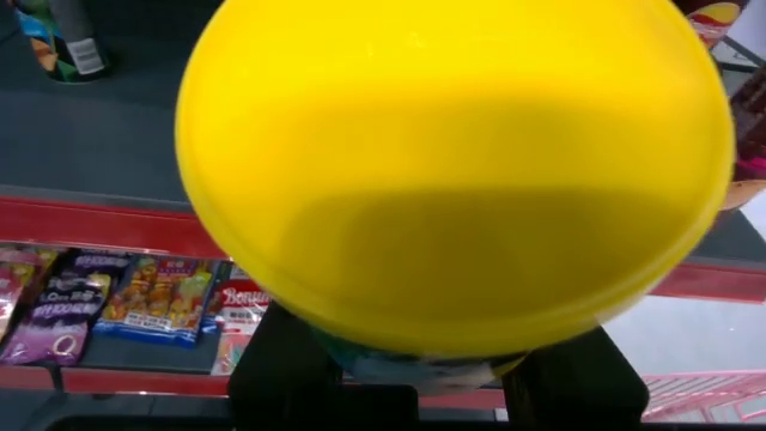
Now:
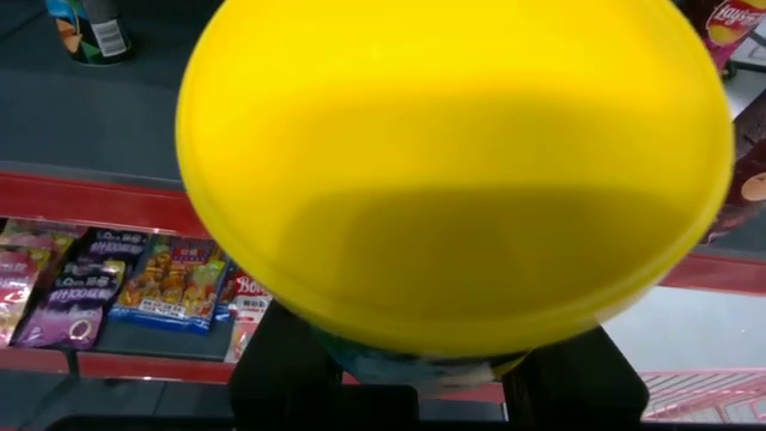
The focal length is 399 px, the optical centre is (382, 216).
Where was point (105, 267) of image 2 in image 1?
[90, 281]
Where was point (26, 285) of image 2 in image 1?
[9, 301]
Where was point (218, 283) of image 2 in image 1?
[204, 295]
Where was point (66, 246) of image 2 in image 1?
[50, 260]
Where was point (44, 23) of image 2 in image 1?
[19, 42]
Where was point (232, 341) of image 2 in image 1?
[219, 354]
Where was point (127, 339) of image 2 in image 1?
[112, 353]
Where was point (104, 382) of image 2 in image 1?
[92, 397]
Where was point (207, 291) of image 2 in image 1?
[193, 303]
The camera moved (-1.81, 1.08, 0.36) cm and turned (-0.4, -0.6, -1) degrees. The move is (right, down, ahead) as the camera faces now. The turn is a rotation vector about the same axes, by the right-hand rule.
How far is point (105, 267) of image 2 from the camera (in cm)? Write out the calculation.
Same point in image 1: (90, 281)
Lens distortion: small
With the camera's turn undone = (90, 281) rotated by (0.4, 0.6, 1) degrees = (96, 273)
Disparity in x = 96 - 105 = -9 px, too small to triangulate
Depth: about 69.5 cm
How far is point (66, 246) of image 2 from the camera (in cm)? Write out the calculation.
Same point in image 1: (50, 260)
Lens distortion: small
With the camera's turn undone = (50, 260) rotated by (0.4, 0.6, 1) degrees = (57, 251)
Disparity in x = 57 - 66 = -9 px, too small to triangulate
Depth: about 70.4 cm
